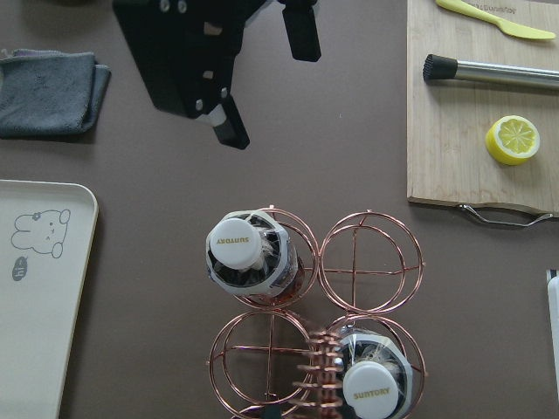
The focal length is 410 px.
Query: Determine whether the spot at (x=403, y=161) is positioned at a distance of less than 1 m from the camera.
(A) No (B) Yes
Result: B
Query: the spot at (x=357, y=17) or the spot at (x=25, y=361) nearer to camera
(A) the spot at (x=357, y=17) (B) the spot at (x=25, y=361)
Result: B
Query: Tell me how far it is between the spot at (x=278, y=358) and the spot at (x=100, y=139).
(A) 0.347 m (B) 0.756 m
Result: A
